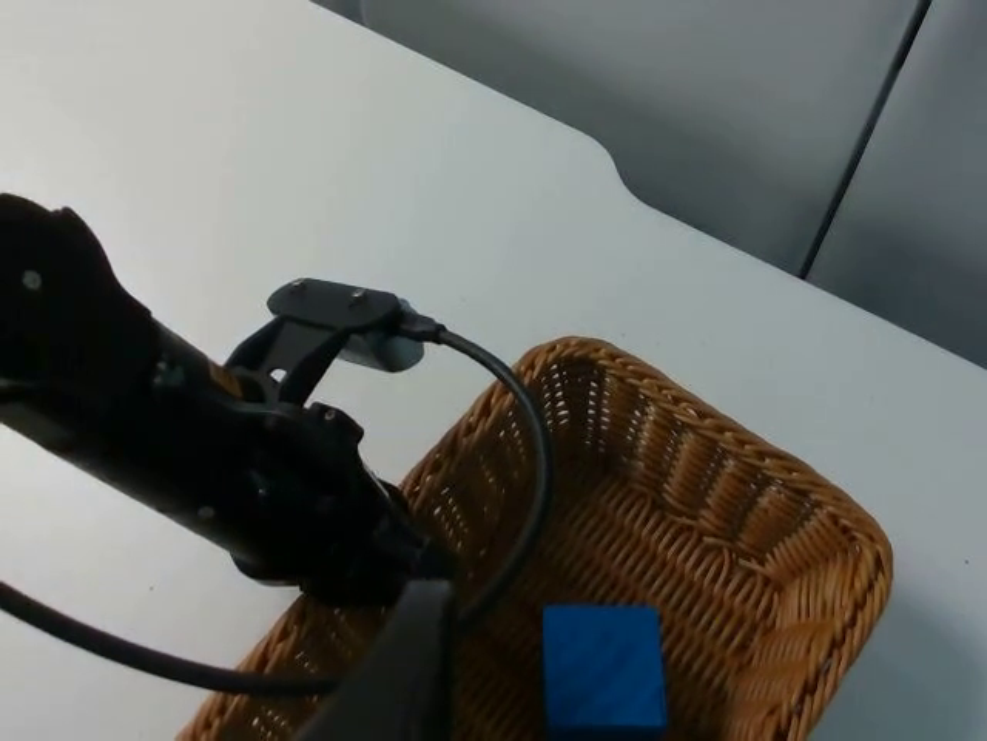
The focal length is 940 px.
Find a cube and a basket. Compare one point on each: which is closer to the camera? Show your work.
Cube: pixel (605, 669), depth ≈ 36.6 cm
Basket: pixel (802, 527), depth ≈ 41.3 cm
Depths: 36.6 < 41.3
Closer: cube
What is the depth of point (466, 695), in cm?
41.5
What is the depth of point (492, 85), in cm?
67.3
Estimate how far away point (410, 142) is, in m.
0.589
